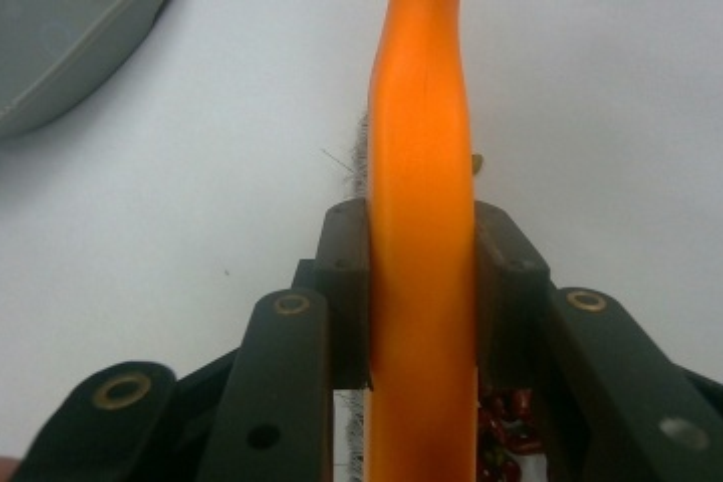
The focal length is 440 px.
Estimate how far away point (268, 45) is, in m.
0.181
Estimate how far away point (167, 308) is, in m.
0.177
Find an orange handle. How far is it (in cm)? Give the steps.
Location: (420, 398)
Endpoints: (372, 241), (472, 241)
Size in the image = 472 - 372 = 100 px
Actual size ~ 2.0 cm
Depth = focal length * actual size / size in the image = 440 * 2.0 / 100 = 8.8 cm
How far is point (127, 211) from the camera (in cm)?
18.9
